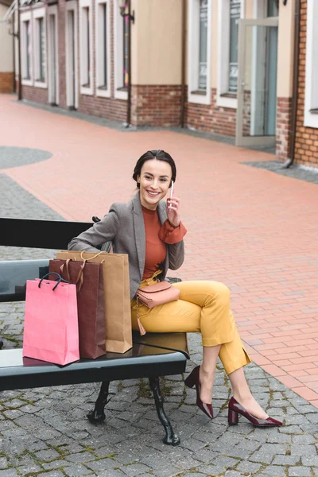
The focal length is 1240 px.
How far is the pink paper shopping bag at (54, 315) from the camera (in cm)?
536.6
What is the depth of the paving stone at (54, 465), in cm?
533.8
